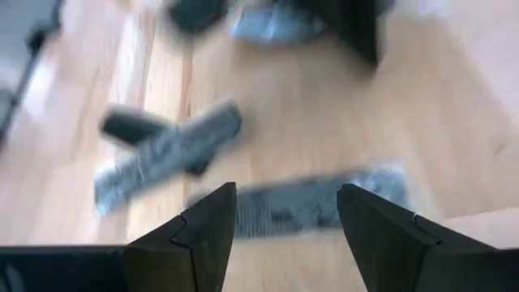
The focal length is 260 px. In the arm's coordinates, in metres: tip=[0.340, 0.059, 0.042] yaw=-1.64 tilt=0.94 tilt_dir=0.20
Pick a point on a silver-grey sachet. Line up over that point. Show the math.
Silver-grey sachet: pixel (300, 203)
Where the gripper would land: (309, 221)
Offset right in the image ≈ -0.004 m
Offset up in the image ≈ 0.011 m
Image right, in the arm's axes = (cos(yaw), sin(yaw)) = (cos(-1.64), sin(-1.64)) = (-0.069, -0.998)
Image up, in the arm's axes = (-sin(yaw), cos(yaw)) = (0.998, -0.069)
Move = offset right × image right + offset up × image up = -0.004 × (-0.069, -0.998) + 0.011 × (0.998, -0.069) = (0.011, 0.003) m
Target = tip + move = (0.340, 0.059) + (0.011, 0.003) = (0.351, 0.062) m
Length of the move = √(0.011² + 0.003²) = 0.011 m
Lined up to begin with (within 0.02 m)? 0.011 < 0.02, so yes
